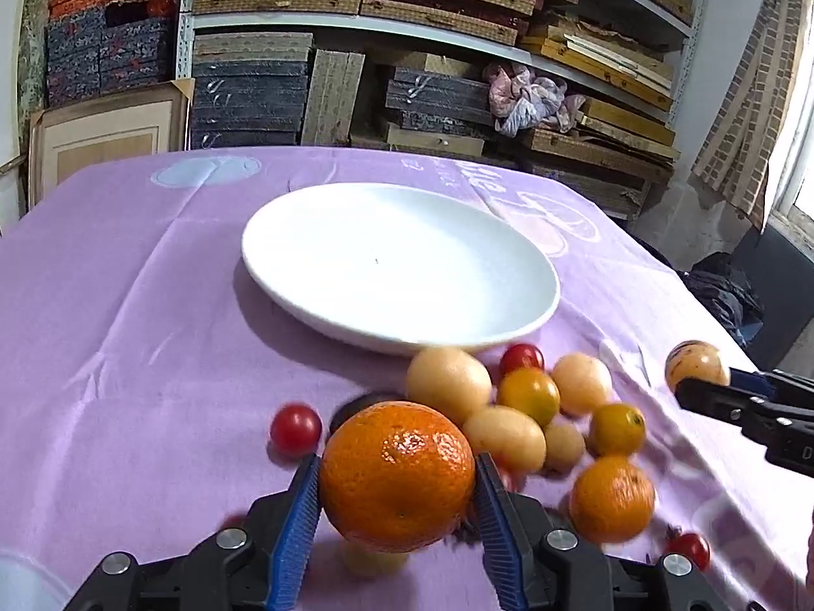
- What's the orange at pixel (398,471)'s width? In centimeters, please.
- ~4.3 cm
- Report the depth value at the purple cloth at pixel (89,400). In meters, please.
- ~0.189 m
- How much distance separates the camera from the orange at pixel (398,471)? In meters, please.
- ~0.100 m
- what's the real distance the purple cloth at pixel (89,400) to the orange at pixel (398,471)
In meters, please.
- ~0.206 m
